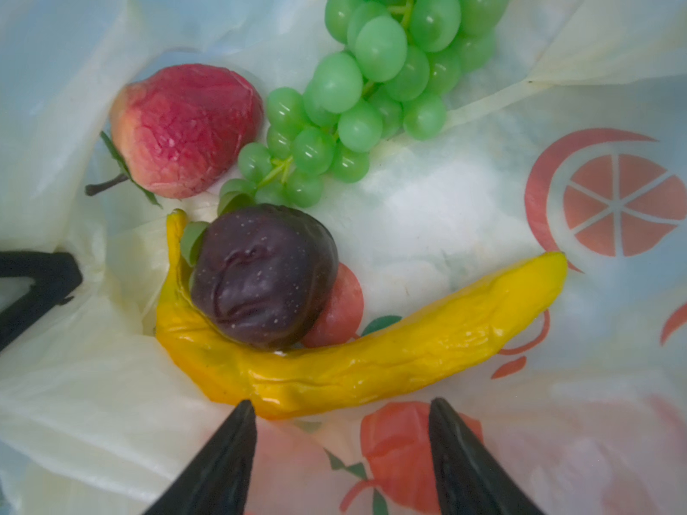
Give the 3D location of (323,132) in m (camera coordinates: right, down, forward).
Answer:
(-0.008, -0.051, 0.123)

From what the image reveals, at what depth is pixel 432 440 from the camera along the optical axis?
90 mm

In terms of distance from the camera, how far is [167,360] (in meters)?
0.13

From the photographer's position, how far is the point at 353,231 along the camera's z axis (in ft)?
0.48

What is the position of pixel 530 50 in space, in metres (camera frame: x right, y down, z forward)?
(0.093, -0.097, 0.142)

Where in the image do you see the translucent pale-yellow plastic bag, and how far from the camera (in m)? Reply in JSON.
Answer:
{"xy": [418, 213], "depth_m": 0.144}

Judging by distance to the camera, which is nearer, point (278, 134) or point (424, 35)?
point (424, 35)

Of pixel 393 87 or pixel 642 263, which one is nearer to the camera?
pixel 393 87

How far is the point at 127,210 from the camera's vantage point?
16.1cm

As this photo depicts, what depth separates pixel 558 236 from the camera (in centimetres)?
13.6

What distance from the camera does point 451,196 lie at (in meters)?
0.14

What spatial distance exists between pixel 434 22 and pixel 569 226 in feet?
0.34

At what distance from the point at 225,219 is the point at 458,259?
107mm

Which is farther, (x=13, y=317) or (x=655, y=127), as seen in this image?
(x=655, y=127)

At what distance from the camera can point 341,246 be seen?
14.7 cm

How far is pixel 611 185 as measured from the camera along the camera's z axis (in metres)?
0.13

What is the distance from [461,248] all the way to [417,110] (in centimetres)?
6.3

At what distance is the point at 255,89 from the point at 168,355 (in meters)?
0.14

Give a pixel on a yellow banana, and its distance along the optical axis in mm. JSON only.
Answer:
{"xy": [351, 362], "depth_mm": 116}
